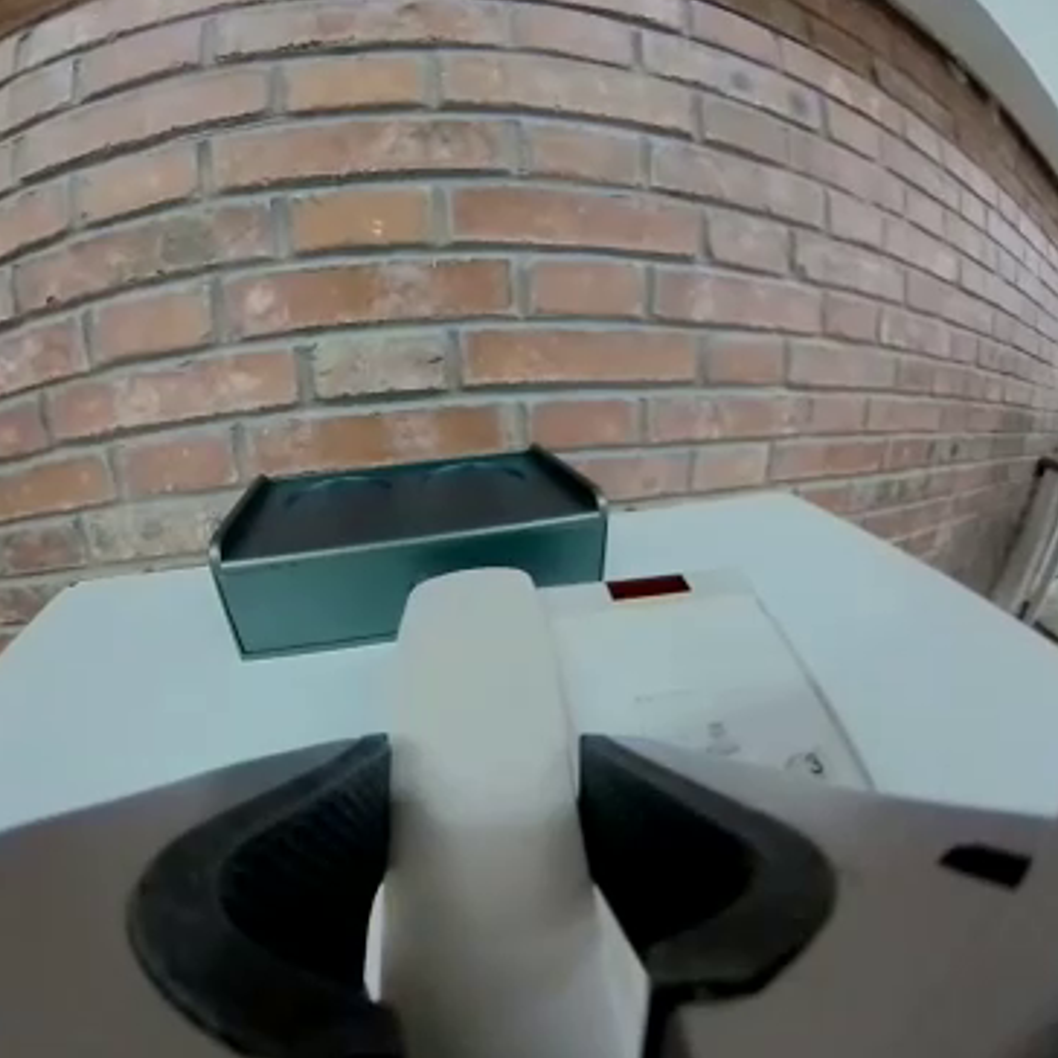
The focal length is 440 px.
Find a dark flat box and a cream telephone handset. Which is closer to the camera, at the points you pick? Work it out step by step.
Dark flat box: at (405, 544), depth: about 24.6 cm
Cream telephone handset: at (492, 858), depth: about 8.1 cm
Depths: 8.1 < 24.6
Answer: cream telephone handset
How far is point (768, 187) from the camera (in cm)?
33.7
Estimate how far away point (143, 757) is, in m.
0.190
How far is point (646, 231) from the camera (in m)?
0.338
